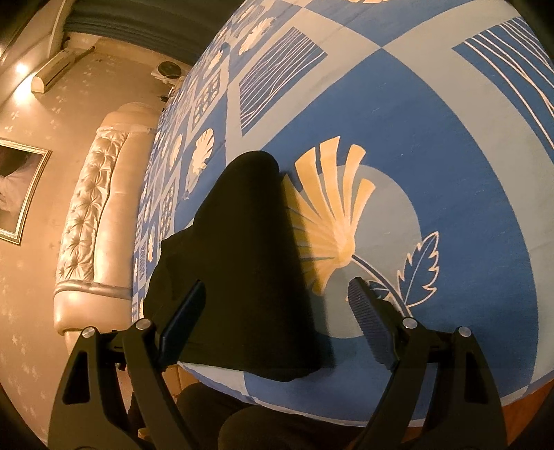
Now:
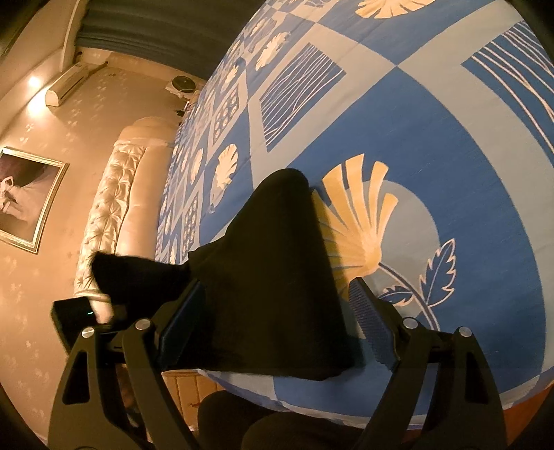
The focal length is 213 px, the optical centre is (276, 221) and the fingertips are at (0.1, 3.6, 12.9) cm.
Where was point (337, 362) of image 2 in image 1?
[305, 361]
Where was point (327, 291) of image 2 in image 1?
[296, 284]
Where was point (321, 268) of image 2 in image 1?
[290, 259]
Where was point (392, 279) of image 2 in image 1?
[367, 274]
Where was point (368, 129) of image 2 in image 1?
[346, 111]
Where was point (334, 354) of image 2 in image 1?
[302, 353]
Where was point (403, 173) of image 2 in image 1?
[382, 157]
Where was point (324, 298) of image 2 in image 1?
[294, 291]
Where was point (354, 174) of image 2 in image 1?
[328, 158]
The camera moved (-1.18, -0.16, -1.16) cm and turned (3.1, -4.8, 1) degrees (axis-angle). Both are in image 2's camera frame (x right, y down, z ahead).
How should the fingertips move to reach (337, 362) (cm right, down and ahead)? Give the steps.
In image 1: (305, 361)
Lens distortion: too large to triangulate
Depth ~ 11.1 cm
Right of the camera ~ 3.9 cm
Down from the camera ~ 9.1 cm
Offset = (right, down, depth) - fingertips = (3.9, 9.1, 11.1) - (0.1, 3.6, 12.9) = (3.8, 5.5, -1.8) cm
Would the fingertips close on that exact spot? no
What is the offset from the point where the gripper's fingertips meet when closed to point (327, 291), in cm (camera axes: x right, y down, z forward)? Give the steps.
In image 1: (296, 284)
Lens distortion: too large to triangulate
Depth ~ 13.8 cm
Right of the camera ~ 3.5 cm
Down from the camera ~ 4.8 cm
Offset = (right, down, depth) - fingertips = (3.5, 4.8, 13.8) - (0.1, 3.6, 12.9) = (3.4, 1.2, 0.9) cm
Would the fingertips close on that exact spot? maybe
